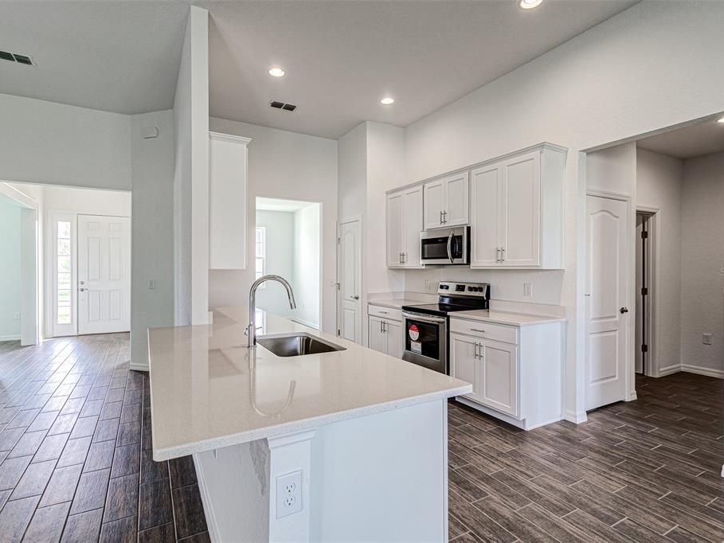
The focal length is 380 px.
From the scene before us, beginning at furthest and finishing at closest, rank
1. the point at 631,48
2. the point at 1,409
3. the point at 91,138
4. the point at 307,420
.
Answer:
the point at 91,138, the point at 1,409, the point at 631,48, the point at 307,420

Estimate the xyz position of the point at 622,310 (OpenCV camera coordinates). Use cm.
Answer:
(253, 38, 378)

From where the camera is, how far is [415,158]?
16.8 feet

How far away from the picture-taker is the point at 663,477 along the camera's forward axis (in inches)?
94.8

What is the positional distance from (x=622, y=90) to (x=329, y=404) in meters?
3.25

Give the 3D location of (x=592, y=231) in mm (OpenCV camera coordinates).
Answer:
(2106, -367, 3537)

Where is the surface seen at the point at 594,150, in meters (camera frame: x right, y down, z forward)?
(1.93, -1.01, 3.23)

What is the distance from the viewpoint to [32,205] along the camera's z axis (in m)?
6.14

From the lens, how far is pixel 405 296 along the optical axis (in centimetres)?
532

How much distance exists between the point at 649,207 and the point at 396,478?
16.3 ft

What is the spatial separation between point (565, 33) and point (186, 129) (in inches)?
125

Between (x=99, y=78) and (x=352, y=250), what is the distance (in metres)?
3.39

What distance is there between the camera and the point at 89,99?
442 centimetres

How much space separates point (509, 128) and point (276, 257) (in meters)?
5.63

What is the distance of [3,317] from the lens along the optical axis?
6.61 meters

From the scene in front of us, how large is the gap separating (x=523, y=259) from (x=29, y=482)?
3868 mm

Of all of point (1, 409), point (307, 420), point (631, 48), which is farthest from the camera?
point (1, 409)

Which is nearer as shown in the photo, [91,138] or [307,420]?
[307,420]

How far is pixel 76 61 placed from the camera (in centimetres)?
357

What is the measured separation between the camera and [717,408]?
3619 millimetres

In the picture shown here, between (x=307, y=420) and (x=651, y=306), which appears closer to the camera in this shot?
(x=307, y=420)

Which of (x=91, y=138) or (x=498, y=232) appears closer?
(x=498, y=232)

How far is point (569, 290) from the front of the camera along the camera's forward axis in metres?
3.32
